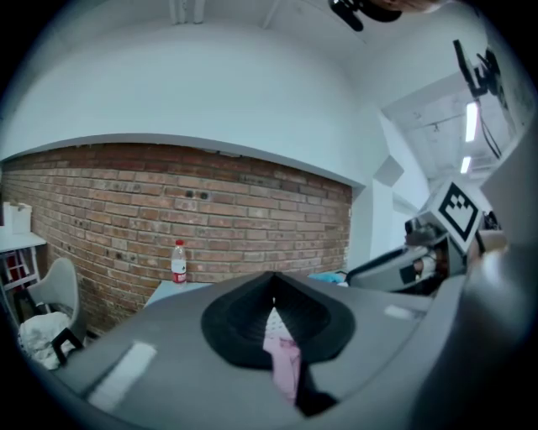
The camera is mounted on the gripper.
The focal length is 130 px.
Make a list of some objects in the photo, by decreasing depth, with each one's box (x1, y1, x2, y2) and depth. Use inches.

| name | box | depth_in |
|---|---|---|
| blue cloth | [309, 273, 345, 284] | 25.1 |
| plastic bottle | [171, 239, 187, 284] | 18.0 |
| white desk | [145, 281, 212, 307] | 16.9 |

